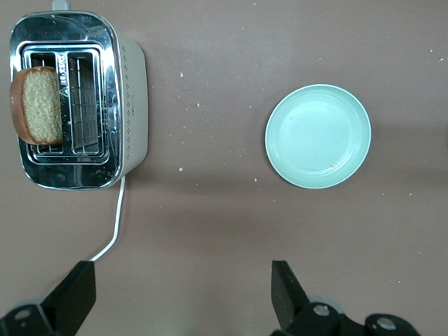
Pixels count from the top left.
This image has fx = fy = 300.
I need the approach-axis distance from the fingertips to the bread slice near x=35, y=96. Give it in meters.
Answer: 0.23
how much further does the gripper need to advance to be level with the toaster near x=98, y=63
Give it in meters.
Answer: 0.25
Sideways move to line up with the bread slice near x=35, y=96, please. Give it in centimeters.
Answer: 21 left
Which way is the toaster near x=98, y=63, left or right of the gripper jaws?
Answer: left
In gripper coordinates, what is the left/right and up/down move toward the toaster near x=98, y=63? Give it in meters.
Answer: 0.13 left, then 0.16 up
